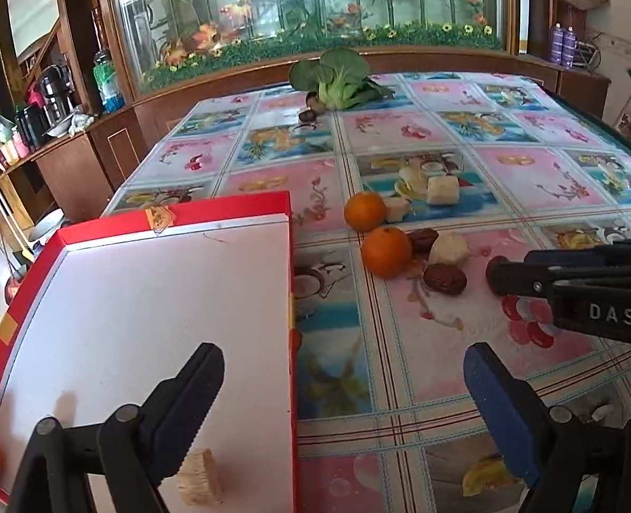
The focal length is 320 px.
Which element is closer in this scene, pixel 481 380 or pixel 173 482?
pixel 481 380

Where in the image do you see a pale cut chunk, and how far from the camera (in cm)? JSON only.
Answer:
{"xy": [199, 479], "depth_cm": 11.0}

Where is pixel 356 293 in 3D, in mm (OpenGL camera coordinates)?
(27, -24, -209)

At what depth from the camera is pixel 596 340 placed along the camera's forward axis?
14.3 centimetres

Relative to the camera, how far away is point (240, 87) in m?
1.193

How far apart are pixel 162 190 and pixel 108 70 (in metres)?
1.245

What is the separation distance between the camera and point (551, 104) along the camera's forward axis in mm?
472

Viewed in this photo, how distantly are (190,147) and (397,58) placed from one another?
42.76 inches

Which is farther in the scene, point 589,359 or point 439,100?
point 439,100

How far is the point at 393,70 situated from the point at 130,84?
117.1 centimetres

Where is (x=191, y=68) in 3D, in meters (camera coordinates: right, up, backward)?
(-0.555, 0.812, -1.162)

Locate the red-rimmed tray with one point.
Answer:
[284,281]

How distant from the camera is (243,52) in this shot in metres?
1.158

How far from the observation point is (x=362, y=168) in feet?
1.074

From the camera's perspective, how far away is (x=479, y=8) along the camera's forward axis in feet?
3.375

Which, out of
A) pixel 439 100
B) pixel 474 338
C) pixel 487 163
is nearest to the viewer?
pixel 474 338

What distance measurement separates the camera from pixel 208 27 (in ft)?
3.483

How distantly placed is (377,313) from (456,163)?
213 millimetres

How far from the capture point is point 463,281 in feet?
0.610
